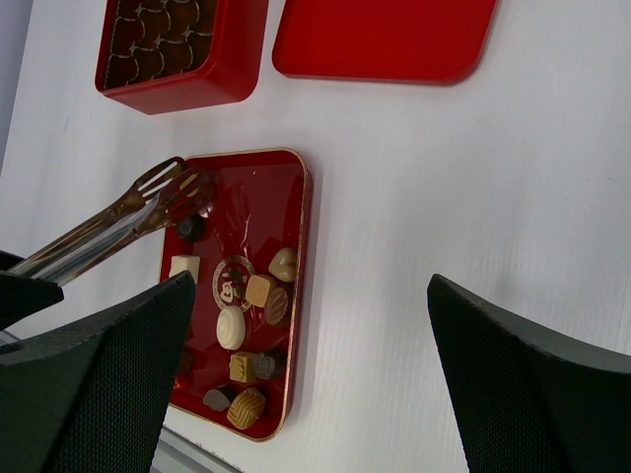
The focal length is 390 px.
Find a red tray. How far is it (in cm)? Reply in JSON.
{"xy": [261, 204], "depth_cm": 35.0}
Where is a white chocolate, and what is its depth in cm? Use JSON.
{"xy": [182, 261], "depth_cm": 37.5}
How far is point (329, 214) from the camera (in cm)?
31.4
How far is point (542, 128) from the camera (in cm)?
24.1
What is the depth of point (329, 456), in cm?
29.2
